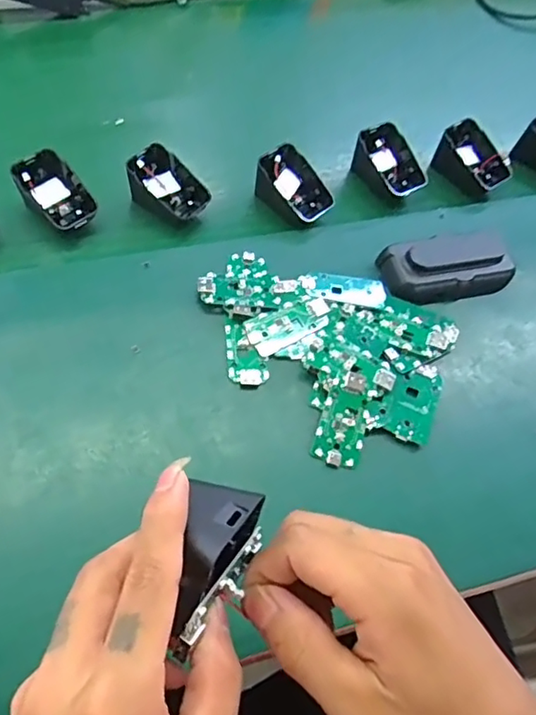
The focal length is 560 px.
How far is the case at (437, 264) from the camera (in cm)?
45.3
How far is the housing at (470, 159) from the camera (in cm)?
52.4
